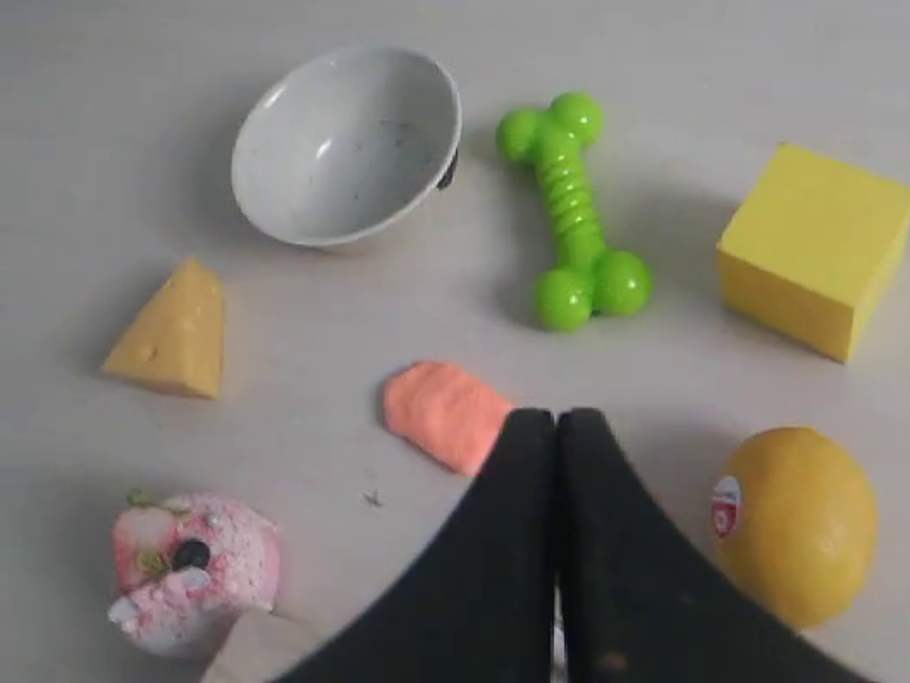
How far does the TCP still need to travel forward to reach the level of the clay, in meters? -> 0.243
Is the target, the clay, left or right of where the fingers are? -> left
